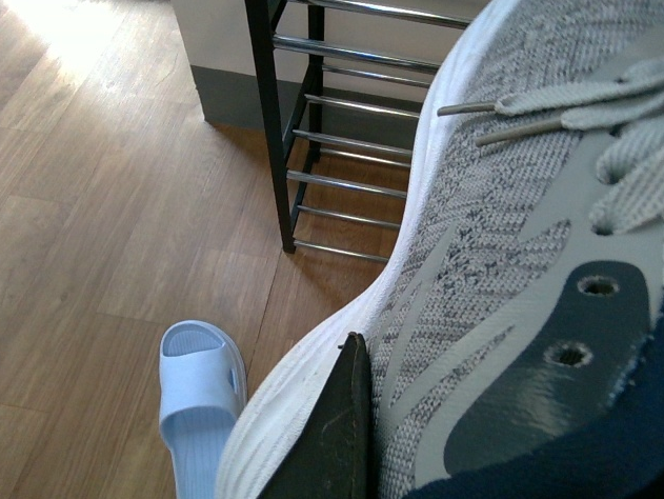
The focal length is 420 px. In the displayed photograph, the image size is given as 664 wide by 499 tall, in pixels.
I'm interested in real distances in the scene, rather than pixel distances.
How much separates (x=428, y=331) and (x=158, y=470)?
58.3 centimetres

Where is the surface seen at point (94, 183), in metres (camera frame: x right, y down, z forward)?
(-0.419, -0.116, 0.737)

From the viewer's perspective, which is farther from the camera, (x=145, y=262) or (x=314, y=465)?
(x=145, y=262)

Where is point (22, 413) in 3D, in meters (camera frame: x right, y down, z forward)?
(-0.427, 0.226, 0.570)

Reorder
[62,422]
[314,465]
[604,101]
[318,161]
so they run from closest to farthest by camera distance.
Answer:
[314,465], [604,101], [62,422], [318,161]

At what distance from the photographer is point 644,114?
0.261 feet

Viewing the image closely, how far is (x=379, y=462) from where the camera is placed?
0.07 metres

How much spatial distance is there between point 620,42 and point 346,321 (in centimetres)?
9.7

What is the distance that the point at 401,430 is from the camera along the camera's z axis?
69 mm

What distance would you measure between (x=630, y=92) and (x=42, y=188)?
868 millimetres

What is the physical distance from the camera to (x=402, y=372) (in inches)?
3.07

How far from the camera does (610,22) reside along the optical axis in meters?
0.10

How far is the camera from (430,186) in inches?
4.54

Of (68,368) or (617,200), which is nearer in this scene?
(617,200)

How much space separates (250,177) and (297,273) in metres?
0.20

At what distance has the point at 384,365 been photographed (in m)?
0.08

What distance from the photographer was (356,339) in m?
0.09

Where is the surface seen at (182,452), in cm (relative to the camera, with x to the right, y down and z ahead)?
(-16.1, 21.8, 44.5)

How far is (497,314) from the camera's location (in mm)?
73

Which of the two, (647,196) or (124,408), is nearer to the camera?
(647,196)

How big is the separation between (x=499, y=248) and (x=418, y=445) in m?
0.04

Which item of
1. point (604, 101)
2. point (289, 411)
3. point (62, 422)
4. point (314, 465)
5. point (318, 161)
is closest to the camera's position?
point (314, 465)

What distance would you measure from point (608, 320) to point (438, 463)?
0.03 metres
